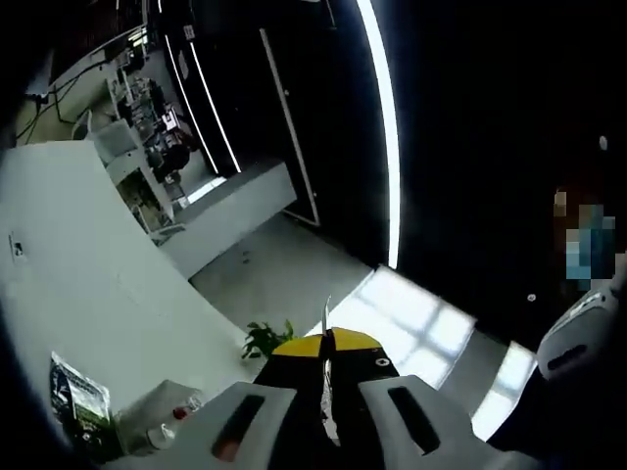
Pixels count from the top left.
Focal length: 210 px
**Question:** camera to pixel x=213, y=376 distance pls
Report lengths in feet.
**Answer:** Somewhere near 1.7 ft.

**Question:** Compare pixel x=217, y=331 with pixel x=160, y=237: which one is closer to the camera?
**Answer:** Pixel x=217, y=331 is closer.

**Question:** From where this photo was taken, how far away is pixel x=308, y=239 in feet?
**Answer:** I'd say 12.4 ft.

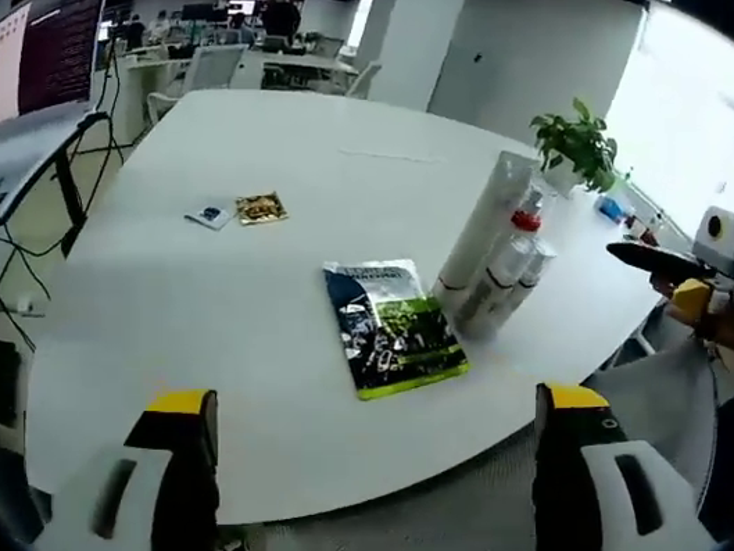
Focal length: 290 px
**Question:** camera to the green-and-black packet seen at x=391, y=326 distance pls
Report lengths in feet.
**Answer:** Somewhere near 1.0 ft.

**Question:** Compare pixel x=451, y=53 with the bottles seen at x=500, y=264: which one is closer to the camera?
**Answer:** The bottles seen at x=500, y=264 is closer.

**Question:** From where this photo was taken, how far away is pixel x=607, y=117 in feet?
**Answer:** I'd say 5.2 ft.

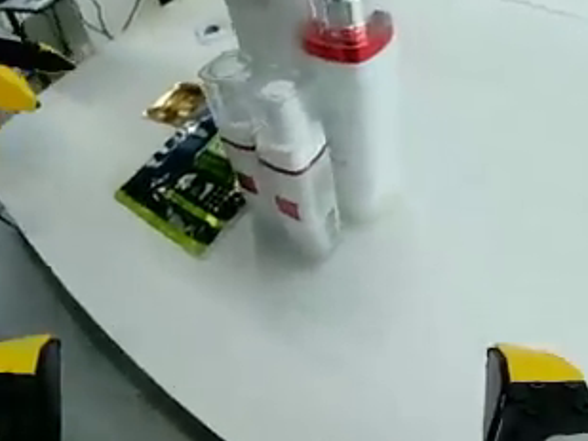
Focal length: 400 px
**Question:** camera to the red-collared pump bottle seen at x=349, y=78 distance pls
Report lengths in feet.
**Answer:** Somewhere near 0.6 ft.

**Question:** Compare pixel x=94, y=126 with the bottles seen at x=301, y=116: which one is closer to the camera?
**Answer:** The bottles seen at x=301, y=116 is closer.

**Question:** From where this photo was taken, how far away is the shorter white bottle seen at x=292, y=173 in feet?
**Answer:** I'd say 0.6 ft.

